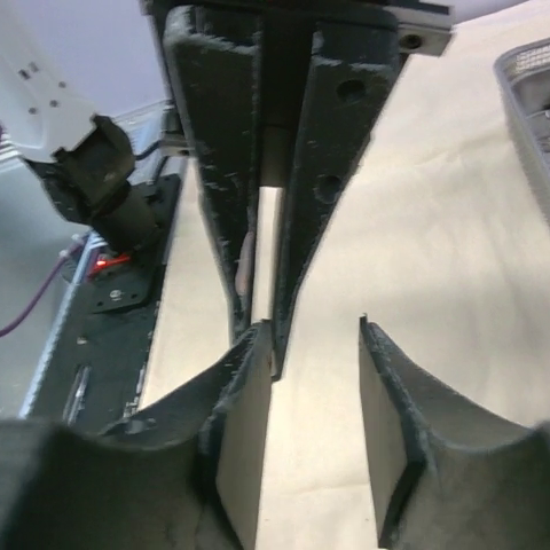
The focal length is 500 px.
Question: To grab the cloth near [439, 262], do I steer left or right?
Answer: right

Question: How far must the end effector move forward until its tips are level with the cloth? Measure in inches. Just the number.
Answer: 7.2

